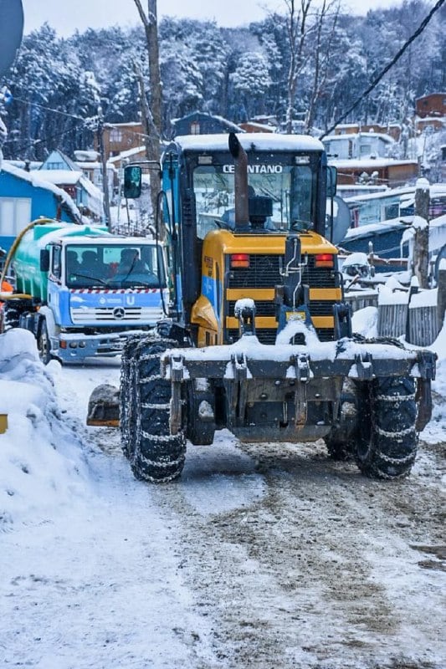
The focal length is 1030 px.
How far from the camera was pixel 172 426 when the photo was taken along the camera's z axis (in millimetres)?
8352

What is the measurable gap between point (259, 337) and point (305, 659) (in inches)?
177

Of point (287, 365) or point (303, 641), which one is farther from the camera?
point (287, 365)

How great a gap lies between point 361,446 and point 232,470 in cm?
123

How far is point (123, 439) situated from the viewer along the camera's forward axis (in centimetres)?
1002

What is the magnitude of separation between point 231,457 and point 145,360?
1.78 metres

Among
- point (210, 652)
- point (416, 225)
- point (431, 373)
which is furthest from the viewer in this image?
point (416, 225)

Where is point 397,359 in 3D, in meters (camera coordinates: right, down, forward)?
(1.42, 0.20, 8.43)

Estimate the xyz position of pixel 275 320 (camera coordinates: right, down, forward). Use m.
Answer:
(0.45, -0.12, 8.88)

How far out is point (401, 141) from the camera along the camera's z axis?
3022 inches

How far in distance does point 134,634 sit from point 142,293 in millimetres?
12965

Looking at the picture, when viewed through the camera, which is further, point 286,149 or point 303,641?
point 286,149

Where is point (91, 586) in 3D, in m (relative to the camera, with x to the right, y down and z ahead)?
(-0.74, 1.43, 5.84)

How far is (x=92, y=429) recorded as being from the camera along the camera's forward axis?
11.8 m

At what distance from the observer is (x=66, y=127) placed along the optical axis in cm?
7825

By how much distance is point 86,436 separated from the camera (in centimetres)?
1132

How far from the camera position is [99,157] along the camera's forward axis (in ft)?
261

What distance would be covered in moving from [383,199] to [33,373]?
45.7 meters

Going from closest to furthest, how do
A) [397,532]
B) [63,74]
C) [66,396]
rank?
[397,532]
[66,396]
[63,74]

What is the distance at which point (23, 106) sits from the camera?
74188mm

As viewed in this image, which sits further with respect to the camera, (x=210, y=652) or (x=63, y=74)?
(x=63, y=74)

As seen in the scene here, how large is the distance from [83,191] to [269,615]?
53.7 metres

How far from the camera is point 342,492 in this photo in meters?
8.43
